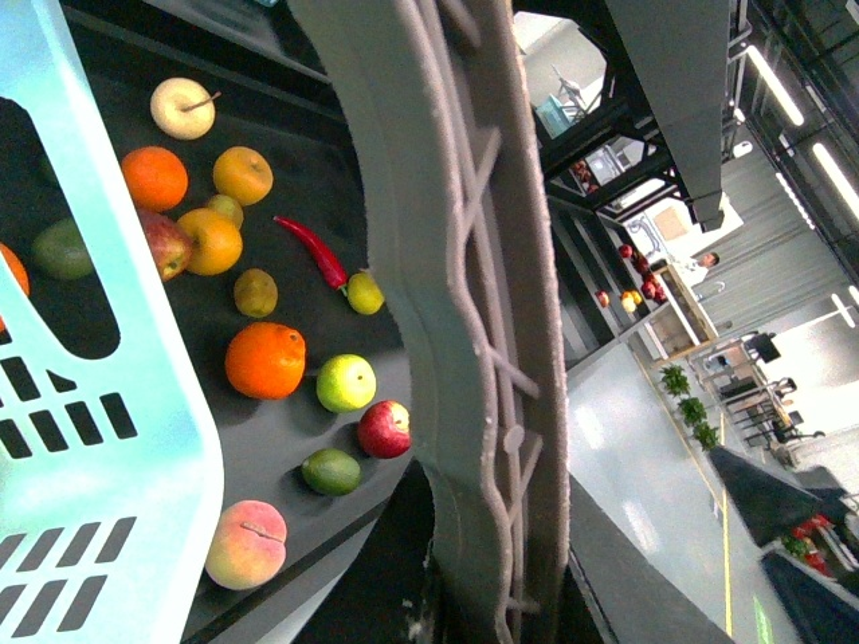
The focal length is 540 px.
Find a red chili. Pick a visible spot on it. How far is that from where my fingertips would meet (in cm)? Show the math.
Where the fingertips would meet: pixel (475, 440), depth ≈ 10.2 cm
Red chili: pixel (314, 251), depth ≈ 86.8 cm
Ahead = object depth - fingertip depth = 86.8 - 10.2 = 76.6 cm
Right of the fingertips ≈ -19.3 cm
Down from the fingertips ≈ -14.5 cm
Straight-line distance = √(ahead² + right² + down²) = √(76.6² + (-19.3)² + (-14.5)²) = 80.3 cm
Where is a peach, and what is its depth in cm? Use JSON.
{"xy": [246, 545], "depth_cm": 49.5}
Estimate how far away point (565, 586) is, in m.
0.066
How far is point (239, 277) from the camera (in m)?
0.697
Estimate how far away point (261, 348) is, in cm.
60.9
